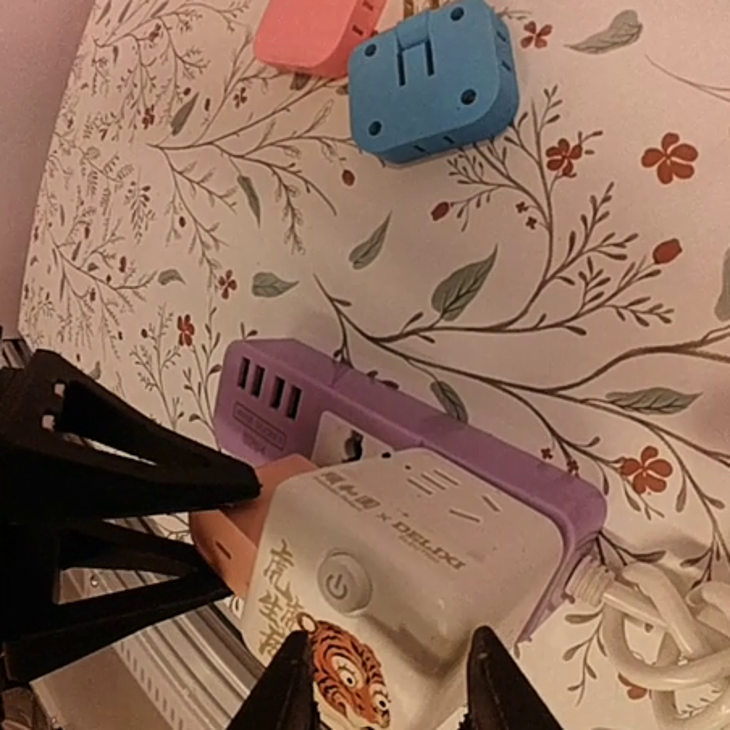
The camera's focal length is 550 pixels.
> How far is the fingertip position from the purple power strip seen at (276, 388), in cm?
13 cm
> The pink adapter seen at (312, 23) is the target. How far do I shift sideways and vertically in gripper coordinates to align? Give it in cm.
left: 3 cm, up: 14 cm
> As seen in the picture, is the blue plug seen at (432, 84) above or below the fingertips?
above
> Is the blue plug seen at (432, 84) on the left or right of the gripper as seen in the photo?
right
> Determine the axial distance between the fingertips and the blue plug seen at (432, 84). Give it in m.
0.14 m
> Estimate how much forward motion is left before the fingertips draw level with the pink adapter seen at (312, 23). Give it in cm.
19 cm
